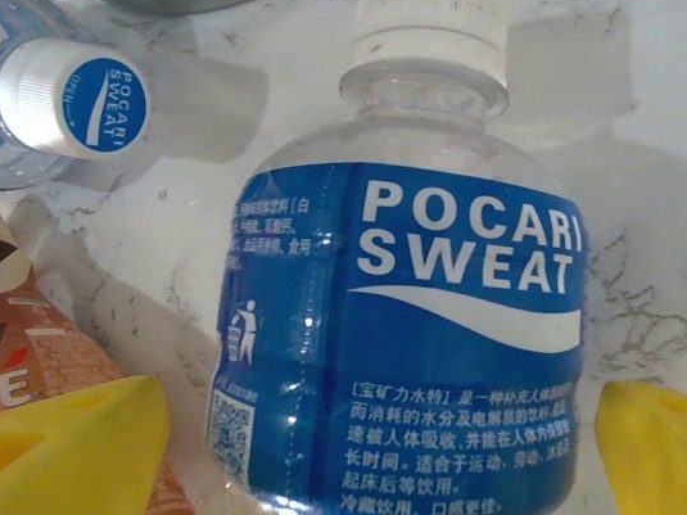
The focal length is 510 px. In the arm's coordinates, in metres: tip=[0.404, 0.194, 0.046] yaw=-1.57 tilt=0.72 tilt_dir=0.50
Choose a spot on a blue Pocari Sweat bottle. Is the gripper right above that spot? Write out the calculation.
Blue Pocari Sweat bottle: at (405, 310)
Where the gripper would land: (381, 406)
Offset right in the picture: about 0.016 m
Offset up in the picture: about 0.018 m
Picture right, in the arm's axes = (cos(yaw), sin(yaw)) = (cos(-1.57), sin(-1.57)) = (0.001, -1.000)
Picture up, in the arm's axes = (-sin(yaw), cos(yaw)) = (1.000, 0.001)
Move = offset right * picture right + offset up * picture up = 0.016 * (0.001, -1.000) + 0.018 * (1.000, 0.001) = (0.018, -0.016) m
Goal = tip + move = (0.404, 0.194) + (0.018, -0.016) = (0.422, 0.178) m
Length of the move = sqrt(0.018^2 + (-0.016)^2) = 0.024 m
Lined up (within 0.02 m)? 0.024 >= 0.02, so no
